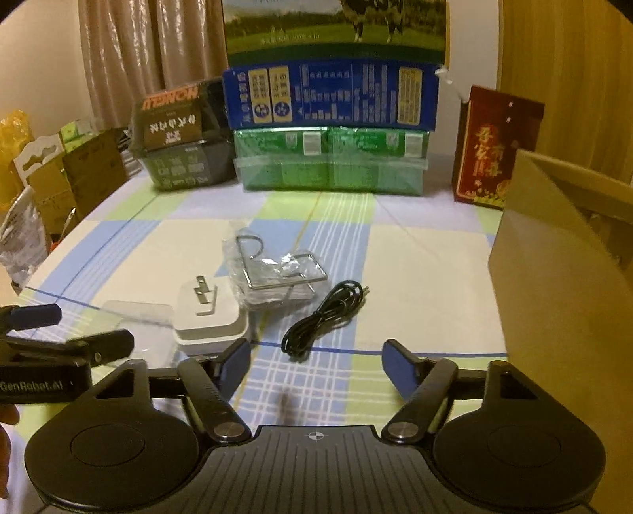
camera-to-point at (342, 150) distance (meters) ... 0.352
camera-to-point at (438, 56) distance (meters) ... 0.251
camera-to-point at (541, 120) distance (meters) ... 0.241
camera-to-point at (386, 233) distance (meters) ... 0.321
camera-to-point at (556, 239) distance (meters) ... 0.132
camera-to-point at (291, 286) distance (meters) ... 0.222
the point at (518, 161) z distance from camera (meters) ... 0.191
